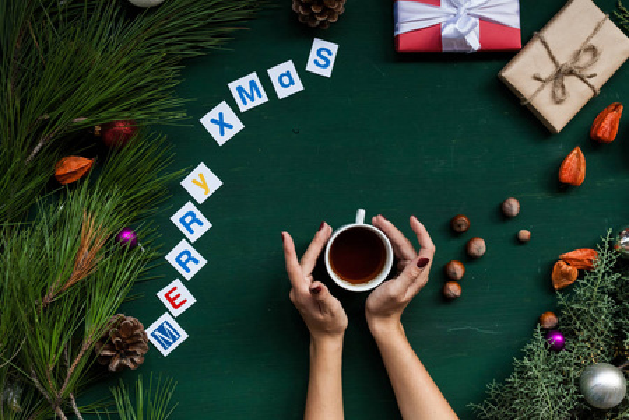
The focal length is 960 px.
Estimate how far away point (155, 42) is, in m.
1.129
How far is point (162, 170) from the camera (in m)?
1.173
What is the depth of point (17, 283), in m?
1.012
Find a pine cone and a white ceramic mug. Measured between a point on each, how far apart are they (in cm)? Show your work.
Pine cone: at (122, 343), depth ≈ 112.4 cm
White ceramic mug: at (379, 273), depth ≈ 114.4 cm
Difference across the image ≈ 31.4 cm
Depth difference = 114.4 - 112.4 = 2.0 cm
Total distance = √(difference across the image² + depth difference²) = √(31.4² + 2.0²) = 31.5 cm
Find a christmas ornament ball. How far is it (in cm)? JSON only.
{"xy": [603, 385], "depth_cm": 111.6}
